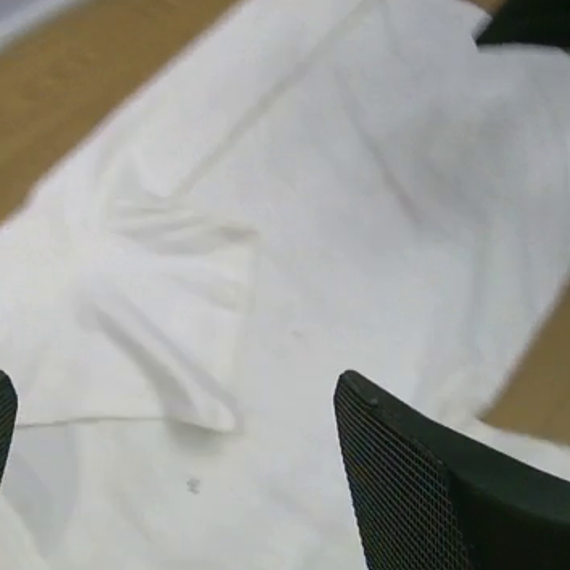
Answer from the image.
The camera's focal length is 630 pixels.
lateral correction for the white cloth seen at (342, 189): Right by 12.9 cm
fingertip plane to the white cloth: 33.6 cm
